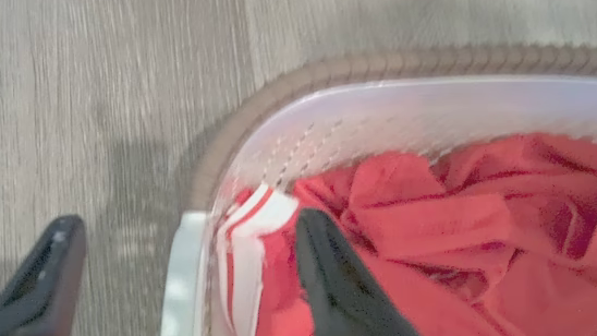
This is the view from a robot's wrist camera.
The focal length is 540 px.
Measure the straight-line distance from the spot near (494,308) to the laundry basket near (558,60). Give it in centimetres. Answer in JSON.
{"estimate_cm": 12.5}
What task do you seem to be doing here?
Handling laundry in a basket
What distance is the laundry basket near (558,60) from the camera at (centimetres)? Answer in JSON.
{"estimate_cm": 23.0}
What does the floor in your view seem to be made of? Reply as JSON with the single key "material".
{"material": "wood or wood-look planks"}
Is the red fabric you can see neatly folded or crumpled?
Loosely crumpled
